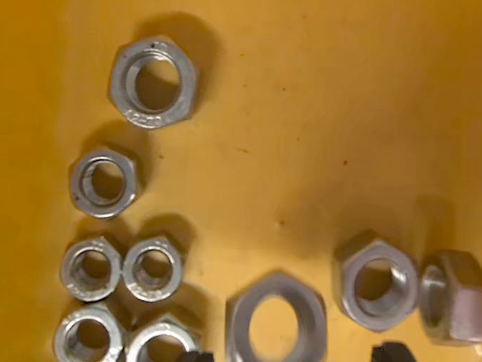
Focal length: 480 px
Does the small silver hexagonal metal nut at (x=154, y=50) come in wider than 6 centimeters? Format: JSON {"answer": false}
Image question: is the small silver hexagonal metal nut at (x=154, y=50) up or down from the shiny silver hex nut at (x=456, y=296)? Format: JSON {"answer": "up"}
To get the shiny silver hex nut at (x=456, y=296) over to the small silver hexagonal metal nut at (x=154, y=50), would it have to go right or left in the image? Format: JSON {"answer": "left"}
